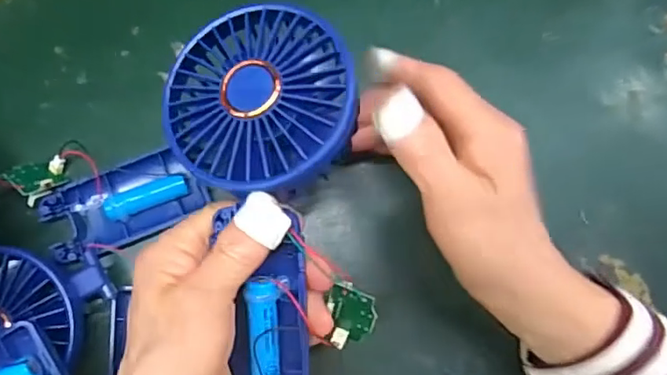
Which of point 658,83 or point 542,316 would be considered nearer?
point 542,316

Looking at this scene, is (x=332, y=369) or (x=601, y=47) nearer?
(x=332, y=369)

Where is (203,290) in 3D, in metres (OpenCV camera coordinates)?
(-0.052, 0.041, 0.214)

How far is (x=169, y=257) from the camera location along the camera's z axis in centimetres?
22.7

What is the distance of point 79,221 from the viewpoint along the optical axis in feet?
1.019

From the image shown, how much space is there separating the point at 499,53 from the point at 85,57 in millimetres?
253

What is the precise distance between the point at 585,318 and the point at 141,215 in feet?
0.758

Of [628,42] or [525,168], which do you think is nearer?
[525,168]

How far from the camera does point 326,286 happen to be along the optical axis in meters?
0.242

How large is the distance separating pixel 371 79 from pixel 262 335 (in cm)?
13.2

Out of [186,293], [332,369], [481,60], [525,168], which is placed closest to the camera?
[186,293]

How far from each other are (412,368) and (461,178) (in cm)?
13.9

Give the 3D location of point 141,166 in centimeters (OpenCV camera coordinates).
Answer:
(-11.1, -1.2, 31.1)

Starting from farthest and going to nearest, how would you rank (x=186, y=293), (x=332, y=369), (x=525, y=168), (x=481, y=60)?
(x=481, y=60)
(x=332, y=369)
(x=525, y=168)
(x=186, y=293)

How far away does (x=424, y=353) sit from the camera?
12.68 inches

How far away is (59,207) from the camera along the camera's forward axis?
0.306 m

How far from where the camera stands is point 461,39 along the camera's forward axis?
1.157ft

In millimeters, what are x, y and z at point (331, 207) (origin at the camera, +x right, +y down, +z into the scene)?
(-2, 12, 323)

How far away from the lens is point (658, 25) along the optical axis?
0.363 meters

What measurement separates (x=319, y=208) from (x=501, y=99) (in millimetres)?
132

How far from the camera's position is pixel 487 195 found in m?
0.232

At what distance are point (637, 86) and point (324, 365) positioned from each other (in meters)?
0.251

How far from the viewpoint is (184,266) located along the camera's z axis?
225mm
